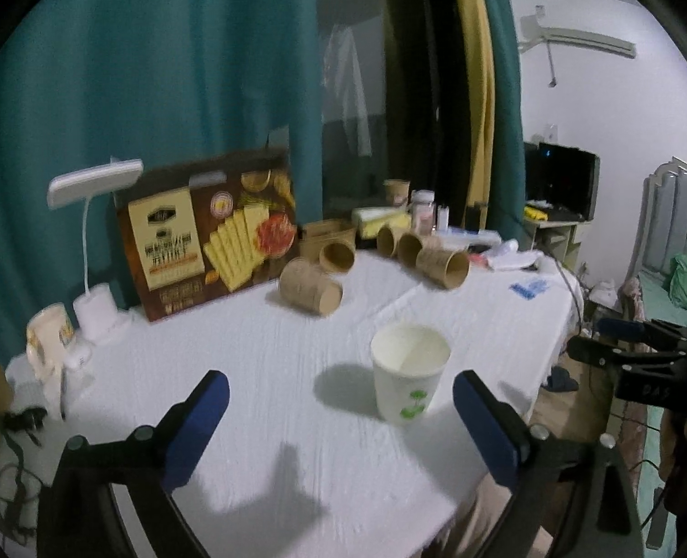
(1) Report the depth value at the tabletop at (261, 374). Report lengths in cm. If it isn't there, say 'n/a'.
Solution: 31.9 centimeters.
(2) Guess how far the point at (434, 93) is from the lens. Report lengths in cm.
Solution: 102.0 centimeters.
(3) Which one is more in the foreground, the point at (325, 498) or the cracker box at (211, 238)? If it isn't there, say 'n/a'.
Solution: The point at (325, 498).
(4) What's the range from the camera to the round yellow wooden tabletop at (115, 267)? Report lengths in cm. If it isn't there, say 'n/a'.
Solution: n/a
